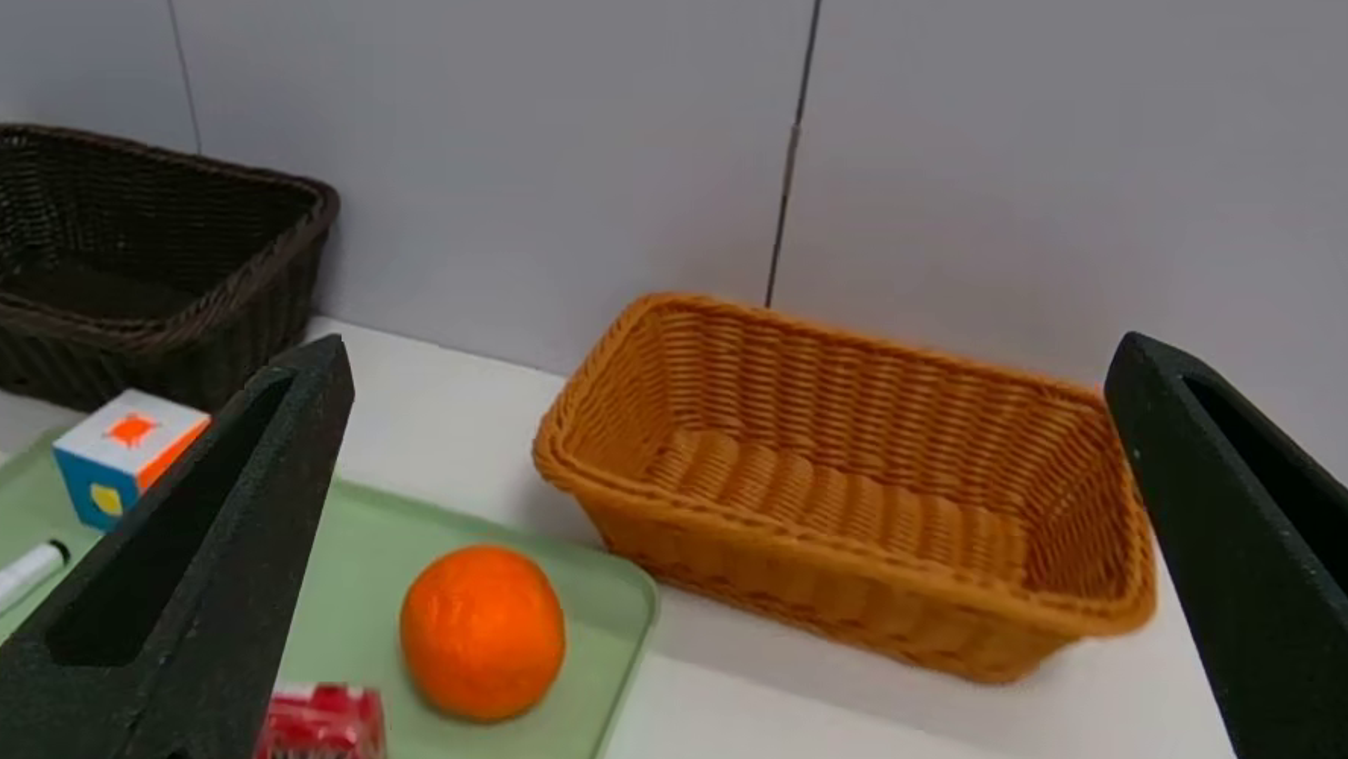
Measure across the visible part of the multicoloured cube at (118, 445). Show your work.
Real size: about 6.8 cm
Edge pixels: (70, 497), (163, 399)
Size in pixels = sqrt((163 - 70)^2 + (497 - 399)^2) = 135 px
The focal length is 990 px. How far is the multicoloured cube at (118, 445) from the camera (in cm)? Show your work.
Distance from the camera = focal length * real size / size in pixels = 990 * 6.8 / 135 = 49.9 cm
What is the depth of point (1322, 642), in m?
0.077
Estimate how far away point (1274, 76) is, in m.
0.445
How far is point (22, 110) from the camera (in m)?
0.696
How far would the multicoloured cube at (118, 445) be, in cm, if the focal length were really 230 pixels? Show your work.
Distance from the camera = focal length * real size / size in pixels = 230 * 6.8 / 135 = 11.6 cm
